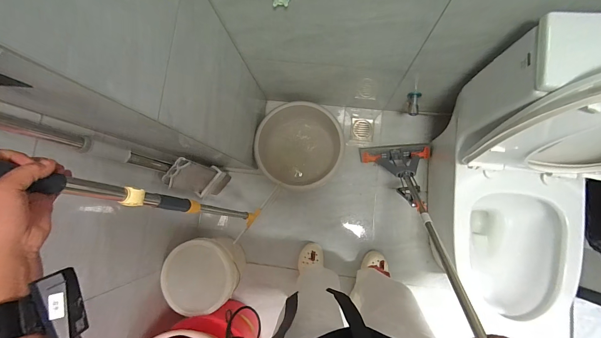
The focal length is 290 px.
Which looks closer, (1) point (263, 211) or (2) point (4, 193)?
(2) point (4, 193)

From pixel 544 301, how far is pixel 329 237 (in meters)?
0.734

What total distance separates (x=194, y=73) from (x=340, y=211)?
2.780 feet

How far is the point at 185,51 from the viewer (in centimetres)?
61.9

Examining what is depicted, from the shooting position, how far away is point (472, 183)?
2.856 ft

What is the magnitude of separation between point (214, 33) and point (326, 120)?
616 mm

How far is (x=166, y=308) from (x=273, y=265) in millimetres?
441

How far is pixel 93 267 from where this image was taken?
0.721m

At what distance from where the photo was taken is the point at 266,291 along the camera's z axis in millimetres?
1266

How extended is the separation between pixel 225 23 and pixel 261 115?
596mm

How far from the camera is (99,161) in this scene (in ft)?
2.403

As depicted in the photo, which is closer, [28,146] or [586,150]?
[28,146]

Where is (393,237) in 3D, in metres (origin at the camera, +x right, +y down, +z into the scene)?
(0.400, 0.294, 1.235)

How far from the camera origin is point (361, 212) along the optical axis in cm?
126.9

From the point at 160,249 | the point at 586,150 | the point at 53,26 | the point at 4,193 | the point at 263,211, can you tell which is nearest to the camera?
the point at 4,193

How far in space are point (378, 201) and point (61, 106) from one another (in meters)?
1.109

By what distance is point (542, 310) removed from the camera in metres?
0.843

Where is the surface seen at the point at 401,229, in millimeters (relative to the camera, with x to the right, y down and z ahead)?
(438, 262, 1242)

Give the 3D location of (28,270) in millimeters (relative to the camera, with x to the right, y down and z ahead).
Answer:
(-287, 107, 303)

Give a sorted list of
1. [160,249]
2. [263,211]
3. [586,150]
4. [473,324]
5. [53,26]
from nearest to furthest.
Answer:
1. [53,26]
2. [473,324]
3. [586,150]
4. [160,249]
5. [263,211]

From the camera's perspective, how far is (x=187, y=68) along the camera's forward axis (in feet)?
2.076

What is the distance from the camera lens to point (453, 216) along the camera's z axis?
88.5 centimetres
